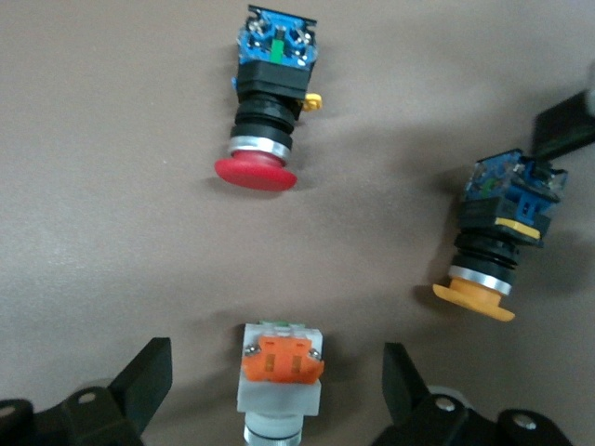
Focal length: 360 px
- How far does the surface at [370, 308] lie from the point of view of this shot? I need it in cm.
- approx. 19.2 cm
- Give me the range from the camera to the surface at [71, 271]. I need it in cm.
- approx. 17.6 cm
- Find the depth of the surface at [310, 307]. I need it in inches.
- approx. 7.4 in
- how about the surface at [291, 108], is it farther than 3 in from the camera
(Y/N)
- Y
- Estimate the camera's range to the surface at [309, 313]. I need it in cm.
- approx. 18.9 cm
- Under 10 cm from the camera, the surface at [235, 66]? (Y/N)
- N
